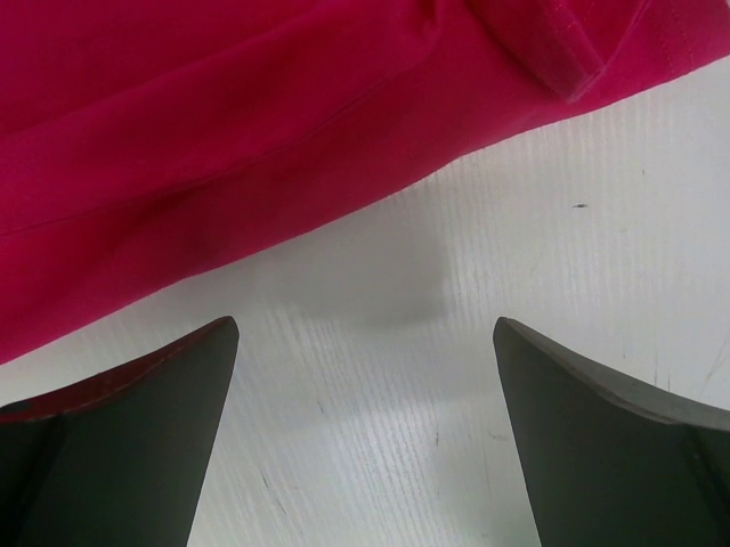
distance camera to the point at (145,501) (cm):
9.1
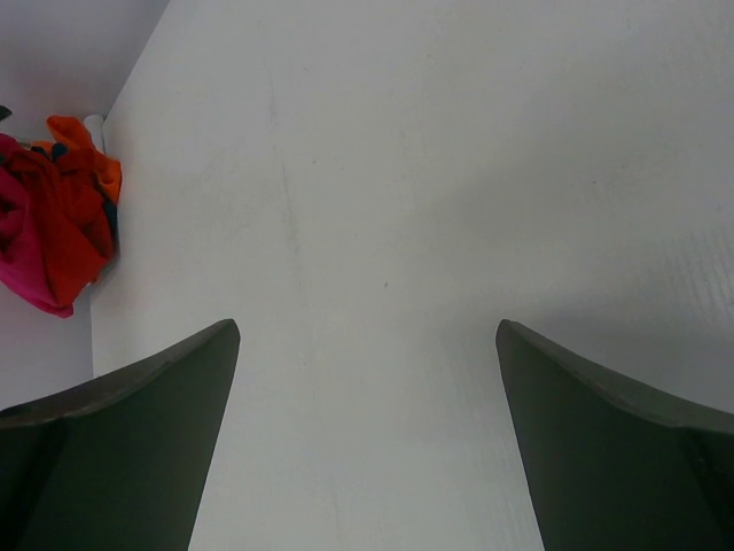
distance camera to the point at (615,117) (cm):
18.4
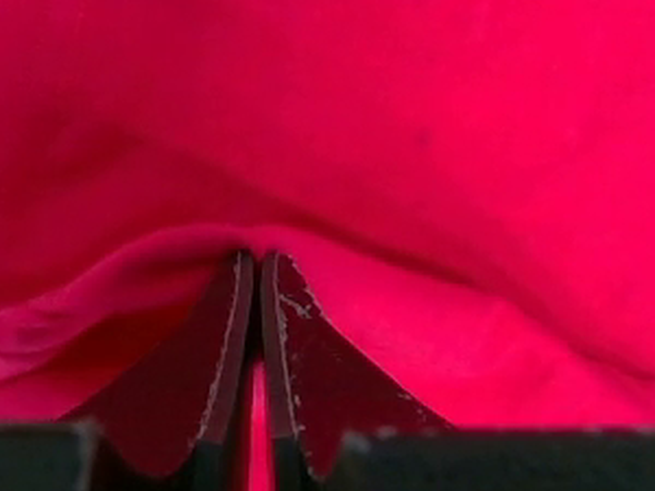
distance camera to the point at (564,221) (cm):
24.0
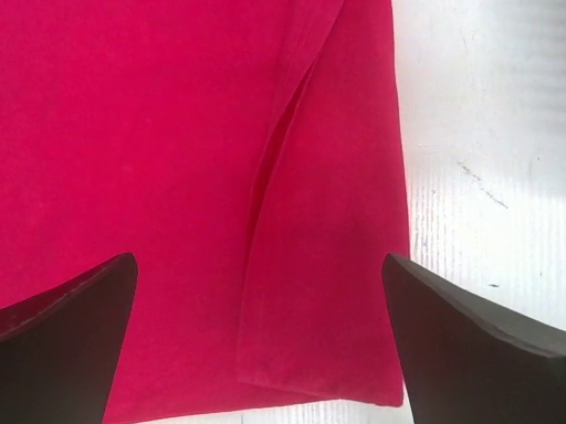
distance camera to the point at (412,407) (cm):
12.0
